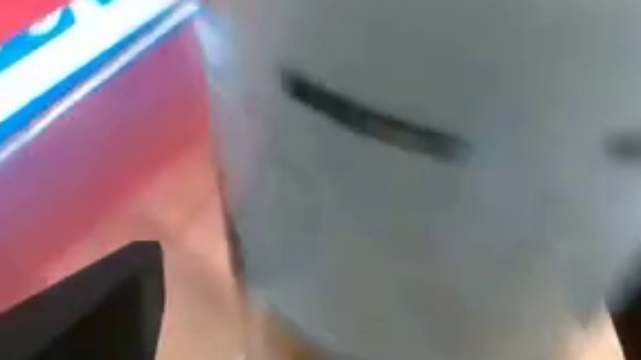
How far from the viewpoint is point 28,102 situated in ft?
0.817

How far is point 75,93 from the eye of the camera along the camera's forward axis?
257mm

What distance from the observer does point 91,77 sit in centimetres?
26.1

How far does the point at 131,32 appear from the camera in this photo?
27.3cm

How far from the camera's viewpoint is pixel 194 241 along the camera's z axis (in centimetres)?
27.4

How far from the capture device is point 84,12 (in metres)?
0.272

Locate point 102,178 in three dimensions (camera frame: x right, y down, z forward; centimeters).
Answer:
(-7.9, -0.1, 26.6)

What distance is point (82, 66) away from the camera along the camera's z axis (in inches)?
10.26

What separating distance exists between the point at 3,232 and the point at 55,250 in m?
0.022

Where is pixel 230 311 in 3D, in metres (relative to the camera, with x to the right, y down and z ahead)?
(-0.031, 0.046, 0.257)

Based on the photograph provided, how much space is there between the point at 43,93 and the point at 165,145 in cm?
5.2

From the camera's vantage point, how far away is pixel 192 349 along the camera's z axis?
24.9 cm

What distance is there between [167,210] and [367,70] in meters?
0.238

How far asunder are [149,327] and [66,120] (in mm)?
173

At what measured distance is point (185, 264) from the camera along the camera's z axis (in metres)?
0.268

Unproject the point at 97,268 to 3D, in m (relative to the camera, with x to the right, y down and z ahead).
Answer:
(-0.029, 0.011, 0.094)
